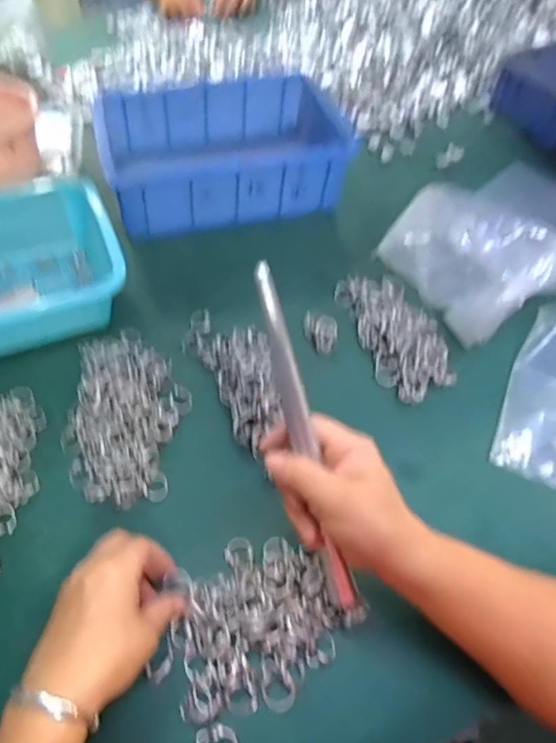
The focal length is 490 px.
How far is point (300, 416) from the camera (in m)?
0.321
